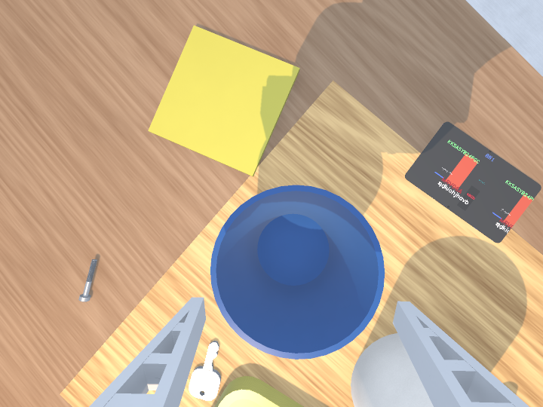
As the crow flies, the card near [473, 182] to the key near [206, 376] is 0.253 meters.
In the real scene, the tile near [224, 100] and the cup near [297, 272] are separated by 0.145 meters, point to point.
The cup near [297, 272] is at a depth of 0.212 meters.
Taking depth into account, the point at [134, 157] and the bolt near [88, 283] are 0.107 meters apart.
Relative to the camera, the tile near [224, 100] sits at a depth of 0.217 meters.
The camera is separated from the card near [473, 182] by 0.209 meters.
